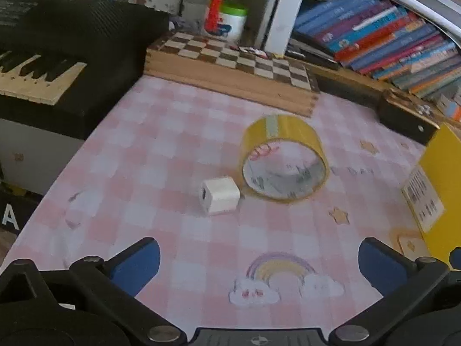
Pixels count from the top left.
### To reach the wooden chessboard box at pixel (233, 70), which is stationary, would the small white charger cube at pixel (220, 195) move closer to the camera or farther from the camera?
farther

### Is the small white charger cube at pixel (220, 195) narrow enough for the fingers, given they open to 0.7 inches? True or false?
false

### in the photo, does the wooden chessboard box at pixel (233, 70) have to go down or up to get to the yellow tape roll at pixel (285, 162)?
down

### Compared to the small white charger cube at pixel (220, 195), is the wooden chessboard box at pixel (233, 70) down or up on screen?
up

